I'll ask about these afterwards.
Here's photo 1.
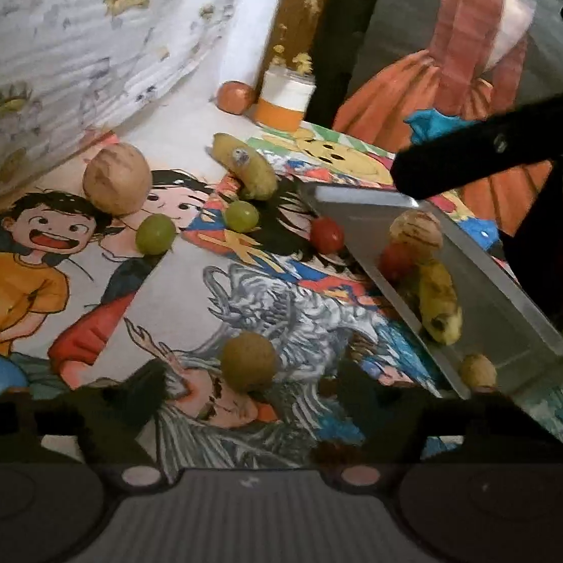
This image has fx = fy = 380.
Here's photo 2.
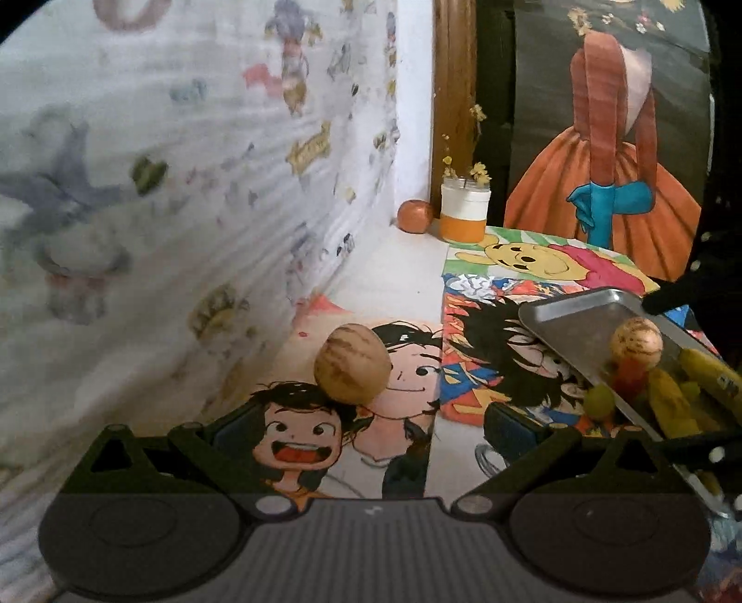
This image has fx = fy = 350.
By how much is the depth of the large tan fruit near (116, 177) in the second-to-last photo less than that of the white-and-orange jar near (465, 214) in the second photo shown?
28.2 cm.
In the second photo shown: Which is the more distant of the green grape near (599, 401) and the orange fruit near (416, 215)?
The orange fruit.
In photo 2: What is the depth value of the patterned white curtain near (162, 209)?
Roughly 11.3 cm.
